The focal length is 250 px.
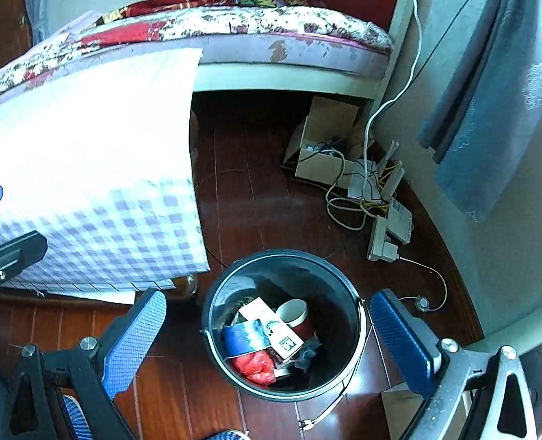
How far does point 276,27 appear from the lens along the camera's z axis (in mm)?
596

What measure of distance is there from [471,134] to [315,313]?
50.6cm

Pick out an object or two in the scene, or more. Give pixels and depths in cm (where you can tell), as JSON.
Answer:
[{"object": "cardboard box", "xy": [326, 147]}, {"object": "blue can", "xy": [242, 339], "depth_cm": 36.0}, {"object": "red-and-white cup", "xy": [295, 313], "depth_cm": 47.1}, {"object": "curtain", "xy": [508, 102]}, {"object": "black round bin", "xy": [327, 267], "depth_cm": 39.4}, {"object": "white carton", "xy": [276, 329], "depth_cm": 42.8}]

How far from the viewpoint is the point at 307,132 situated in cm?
97.9

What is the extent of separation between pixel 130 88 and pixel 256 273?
402 millimetres

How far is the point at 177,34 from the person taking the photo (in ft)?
1.75

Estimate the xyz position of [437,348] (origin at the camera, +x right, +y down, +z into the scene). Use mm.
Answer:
(58, 45, 64)

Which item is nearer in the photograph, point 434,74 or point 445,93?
point 445,93

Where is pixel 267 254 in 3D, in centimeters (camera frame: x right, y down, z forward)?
(-0.5, 5.6, 39.7)

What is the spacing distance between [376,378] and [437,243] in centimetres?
47.5

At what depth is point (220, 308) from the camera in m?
0.39

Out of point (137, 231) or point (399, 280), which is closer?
point (137, 231)

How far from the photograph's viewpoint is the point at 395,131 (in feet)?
2.79

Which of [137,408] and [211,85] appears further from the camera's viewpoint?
[211,85]

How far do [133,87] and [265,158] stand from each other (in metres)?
0.63

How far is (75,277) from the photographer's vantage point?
0.33 meters

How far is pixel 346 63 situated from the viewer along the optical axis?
71.6cm

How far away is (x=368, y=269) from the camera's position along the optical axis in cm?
67.6
